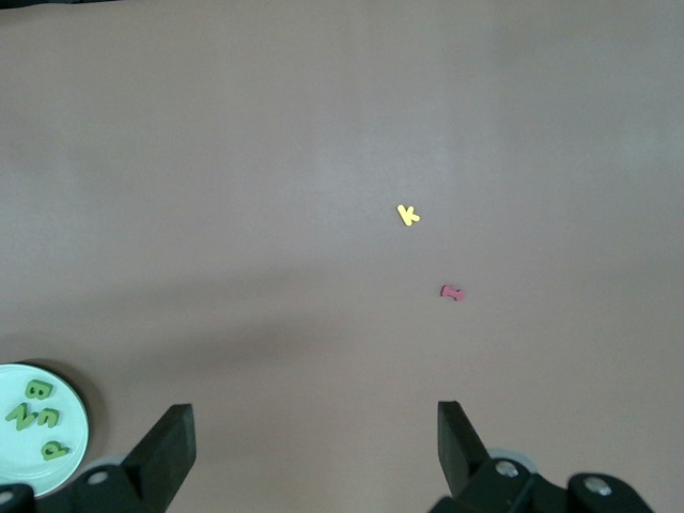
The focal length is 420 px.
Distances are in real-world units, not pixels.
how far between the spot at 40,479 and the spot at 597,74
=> 103.0 centimetres
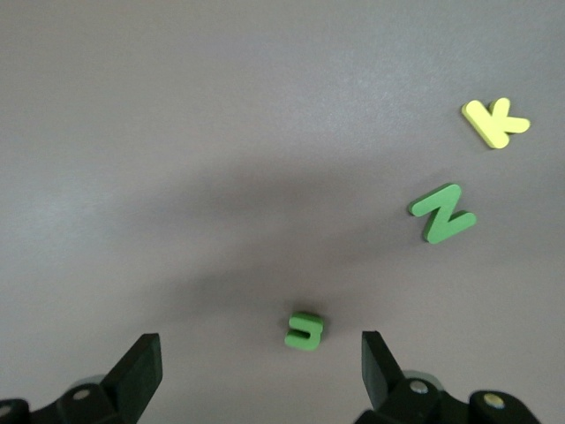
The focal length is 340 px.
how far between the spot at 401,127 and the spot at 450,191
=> 5.0 centimetres
